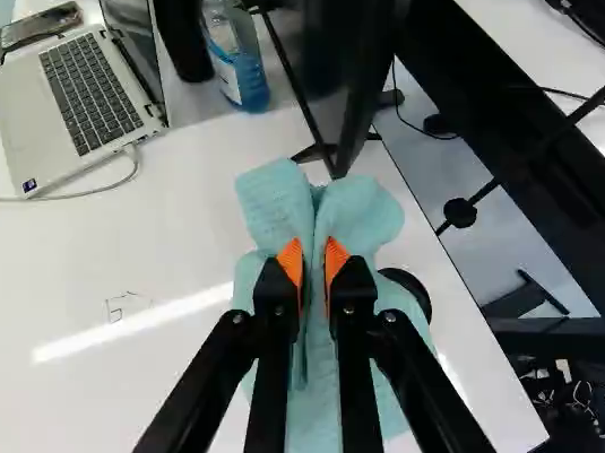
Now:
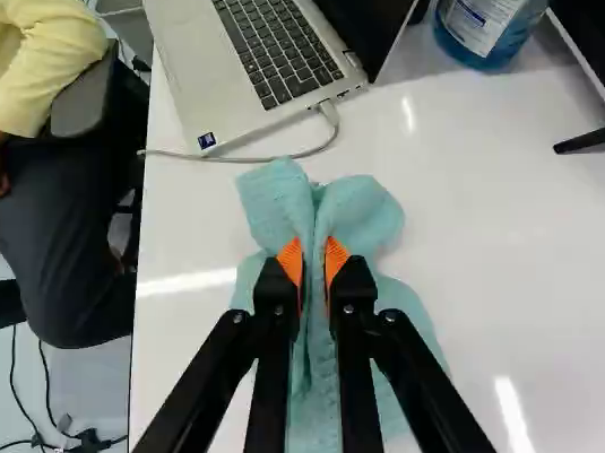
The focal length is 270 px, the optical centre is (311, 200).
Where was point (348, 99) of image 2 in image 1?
[147, 141]
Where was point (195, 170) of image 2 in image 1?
[23, 211]
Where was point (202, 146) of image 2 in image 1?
[26, 190]
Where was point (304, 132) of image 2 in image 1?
[111, 170]
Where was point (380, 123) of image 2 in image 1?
[172, 157]
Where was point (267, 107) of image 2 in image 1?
[81, 154]
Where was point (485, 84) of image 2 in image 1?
[250, 121]
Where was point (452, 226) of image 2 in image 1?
[213, 223]
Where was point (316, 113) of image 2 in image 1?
[120, 154]
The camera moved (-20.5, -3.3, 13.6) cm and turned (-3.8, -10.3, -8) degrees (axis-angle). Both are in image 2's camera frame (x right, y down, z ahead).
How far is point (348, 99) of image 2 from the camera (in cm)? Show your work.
Match in image 1: (147, 141)
Lens distortion: small
Corrected for the turn = (147, 141) rotated by (3.8, 10.3, 8) degrees = (215, 110)
Shift in x = 215 - 348 = -133 px
Pixels from centre = 215 - 311 = -96 px
Depth = (focal length · move right - pixels from centre · move ahead) / shift = (270 · (-20.5) - (-96) · 13.6) / (-133) = (-5535 - (-1305.6)) / (-133) = -4229.4 / (-133) = 31.8 cm
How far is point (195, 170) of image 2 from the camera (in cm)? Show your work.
Match in image 1: (23, 211)
Lens distortion: too large to triangulate
Depth ≈ 30.9 cm
